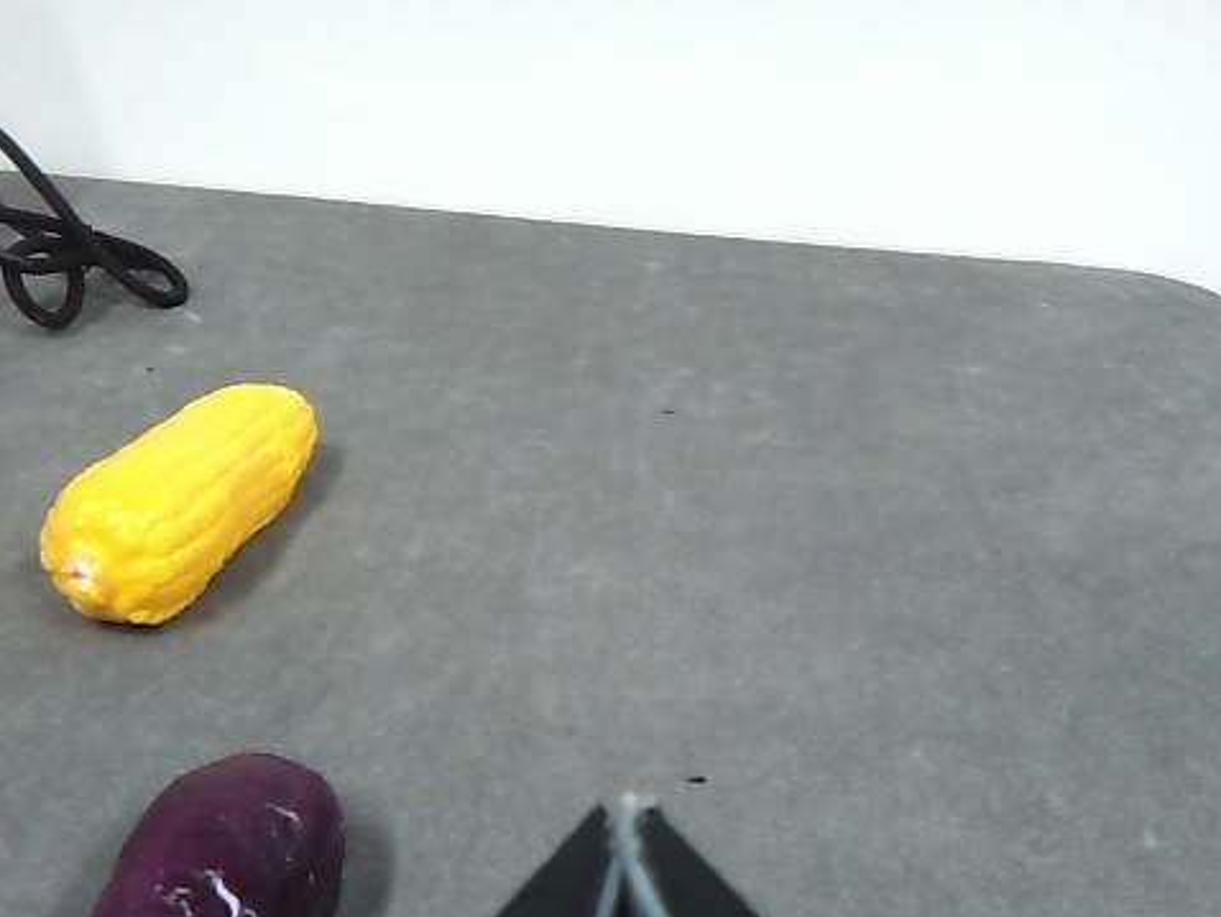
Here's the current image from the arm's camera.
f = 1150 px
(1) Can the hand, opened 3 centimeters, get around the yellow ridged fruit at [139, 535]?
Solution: No
